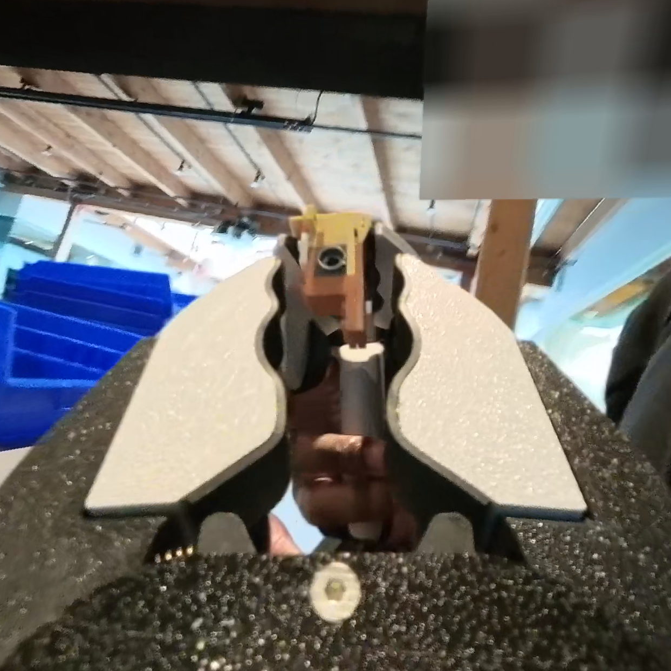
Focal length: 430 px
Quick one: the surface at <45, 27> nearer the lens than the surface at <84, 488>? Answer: No
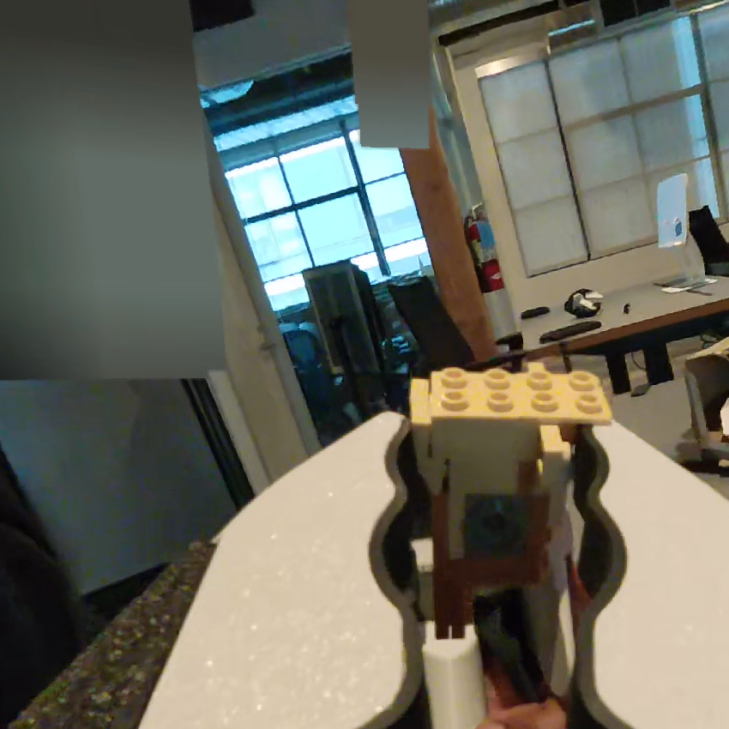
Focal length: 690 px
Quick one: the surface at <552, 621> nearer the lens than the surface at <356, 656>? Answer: No
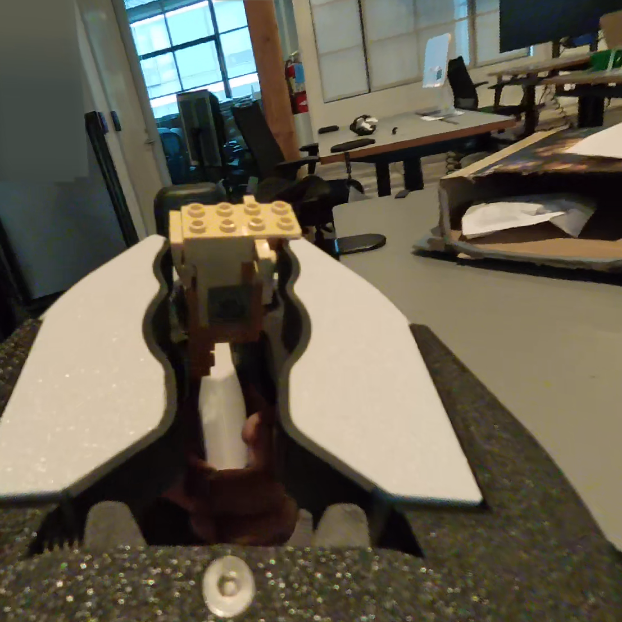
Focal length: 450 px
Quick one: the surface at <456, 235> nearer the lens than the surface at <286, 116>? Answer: Yes
